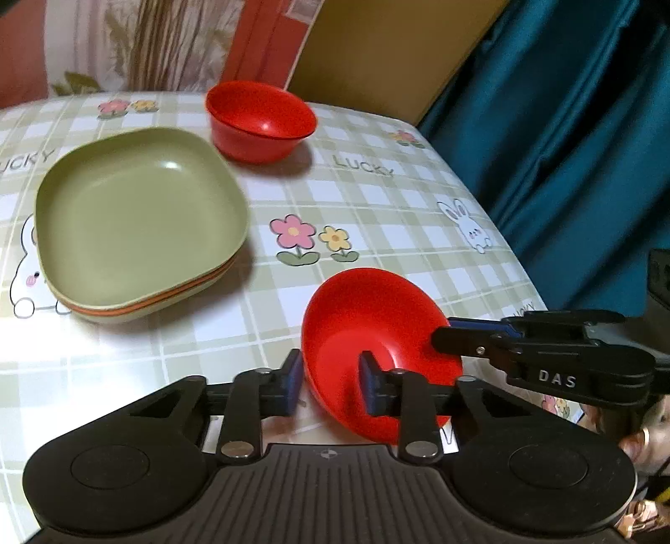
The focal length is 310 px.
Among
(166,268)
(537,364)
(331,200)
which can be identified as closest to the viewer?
(537,364)

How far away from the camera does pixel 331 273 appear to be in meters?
0.263

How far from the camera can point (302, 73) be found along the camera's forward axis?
0.435m

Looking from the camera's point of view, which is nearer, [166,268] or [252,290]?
[166,268]

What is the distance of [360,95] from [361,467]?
1.991ft

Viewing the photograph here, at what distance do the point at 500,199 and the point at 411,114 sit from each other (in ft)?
0.828

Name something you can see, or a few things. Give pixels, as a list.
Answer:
- teal curtain (578, 126)
- loose red bowl (377, 347)

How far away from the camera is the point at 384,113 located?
55.8cm

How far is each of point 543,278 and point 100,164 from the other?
0.618m

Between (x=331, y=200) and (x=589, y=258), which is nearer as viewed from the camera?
(x=331, y=200)

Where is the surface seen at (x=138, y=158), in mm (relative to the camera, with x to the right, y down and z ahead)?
(-159, -103, 210)

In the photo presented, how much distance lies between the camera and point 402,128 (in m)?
0.531

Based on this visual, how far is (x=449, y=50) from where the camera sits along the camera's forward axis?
1.414ft

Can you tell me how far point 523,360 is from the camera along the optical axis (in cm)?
14.1

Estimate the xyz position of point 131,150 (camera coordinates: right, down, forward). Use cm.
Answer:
(-16.2, -10.9, 20.3)

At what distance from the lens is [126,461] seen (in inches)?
1.85

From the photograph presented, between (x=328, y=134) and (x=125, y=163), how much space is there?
0.891ft

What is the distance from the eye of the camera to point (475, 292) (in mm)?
340
